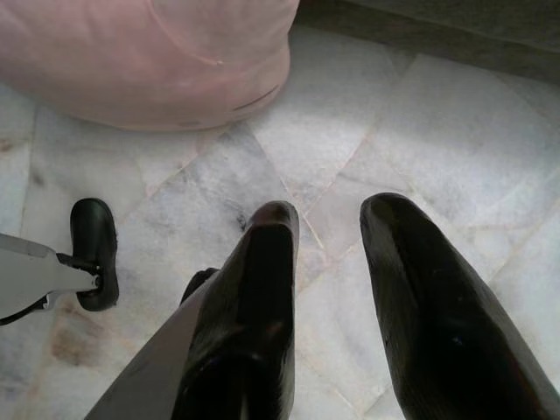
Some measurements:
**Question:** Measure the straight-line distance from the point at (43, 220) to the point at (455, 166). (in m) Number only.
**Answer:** 0.768

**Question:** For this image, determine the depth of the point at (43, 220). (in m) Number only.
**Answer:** 0.617

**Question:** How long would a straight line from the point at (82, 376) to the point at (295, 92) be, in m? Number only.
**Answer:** 0.648

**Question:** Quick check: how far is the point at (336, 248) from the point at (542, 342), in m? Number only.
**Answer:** 0.499

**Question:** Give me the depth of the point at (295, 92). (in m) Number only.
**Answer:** 0.637

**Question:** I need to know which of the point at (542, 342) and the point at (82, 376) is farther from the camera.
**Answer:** point at (542, 342)

